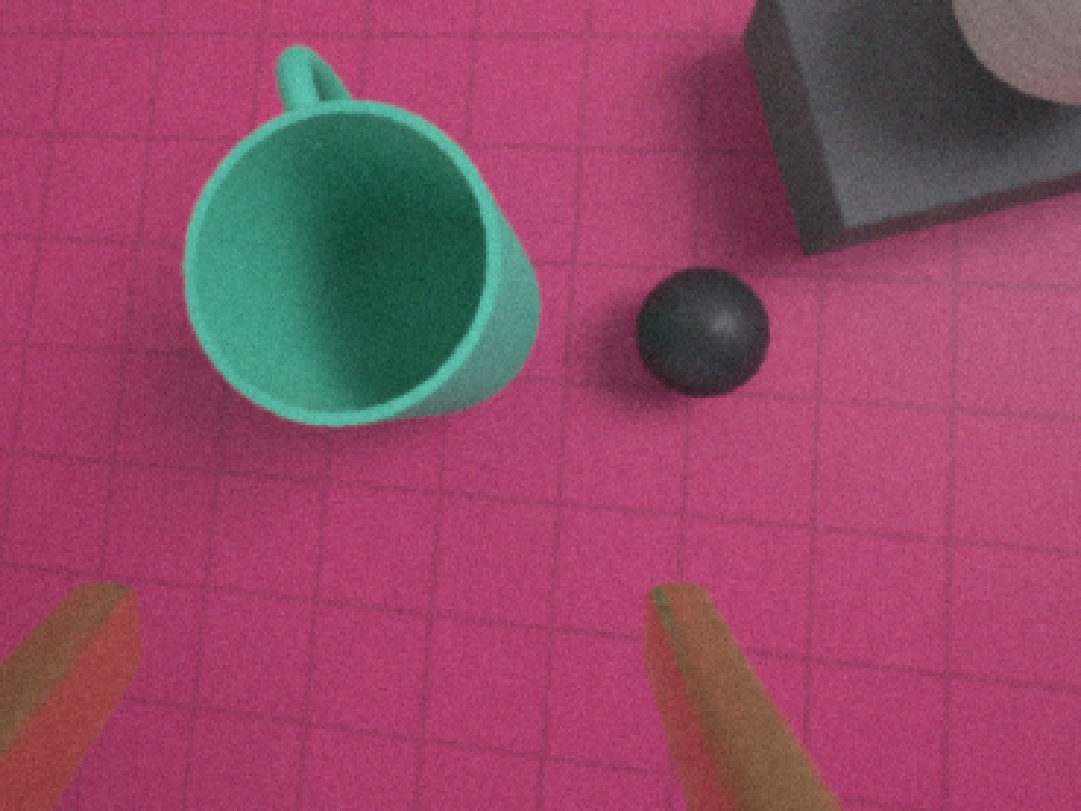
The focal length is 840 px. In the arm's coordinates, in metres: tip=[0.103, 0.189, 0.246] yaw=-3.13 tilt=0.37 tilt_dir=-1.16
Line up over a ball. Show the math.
Ball: at (701, 332)
Spot straight below the gripper: (542, 466)
Offset right in the picture: about 0.052 m
Offset up in the picture: about 0.044 m
Picture right, in the arm's axes = (cos(yaw), sin(yaw)) = (cos(-3.13), sin(-3.13)) = (-1.000, -0.012)
Picture up, in the arm's axes = (-sin(yaw), cos(yaw)) = (0.012, -1.000)
Move = offset right * picture right + offset up * picture up = 0.052 * (-1.000, -0.012) + 0.044 * (0.012, -1.000) = (-0.051, -0.045) m
New position = tip + move = (0.103, 0.189) + (-0.051, -0.045) = (0.052, 0.144) m
Distance to move = sqrt((-0.051)^2 + (-0.045)^2) = 0.068 m
Already lined up (within 0.02 m)? 0.068 >= 0.02, so no
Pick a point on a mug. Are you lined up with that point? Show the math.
Mug: at (355, 264)
Spot straight below the gripper: (542, 466)
Offset right in the picture: about -0.069 m
Offset up in the picture: about 0.074 m
Picture right, in the arm's axes = (cos(yaw), sin(yaw)) = (cos(-3.13), sin(-3.13)) = (-1.000, -0.012)
Picture up, in the arm's axes = (-sin(yaw), cos(yaw)) = (0.012, -1.000)
Move = offset right * picture right + offset up * picture up = -0.069 * (-1.000, -0.012) + 0.074 * (0.012, -1.000) = (0.070, -0.073) m
New position = tip + move = (0.103, 0.189) + (0.070, -0.073) = (0.173, 0.116) m
Distance to move = sqrt(0.070^2 + (-0.073)^2) = 0.101 m
Lined up (within 0.02 m)? 0.101 >= 0.02, so no
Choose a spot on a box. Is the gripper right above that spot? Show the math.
Box: at (927, 106)
Spot straight below the gripper: (542, 466)
Offset right in the picture: about 0.115 m
Offset up in the picture: about 0.108 m
Picture right, in the arm's axes = (cos(yaw), sin(yaw)) = (cos(-3.13), sin(-3.13)) = (-1.000, -0.012)
Picture up, in the arm's axes = (-sin(yaw), cos(yaw)) = (0.012, -1.000)
Move = offset right * picture right + offset up * picture up = 0.115 * (-1.000, -0.012) + 0.108 * (0.012, -1.000) = (-0.114, -0.109) m
New position = tip + move = (0.103, 0.189) + (-0.114, -0.109) = (-0.011, 0.080) m
Distance to move = sqrt((-0.114)^2 + (-0.109)^2) = 0.158 m
Lined up (within 0.02 m)? 0.158 >= 0.02, so no
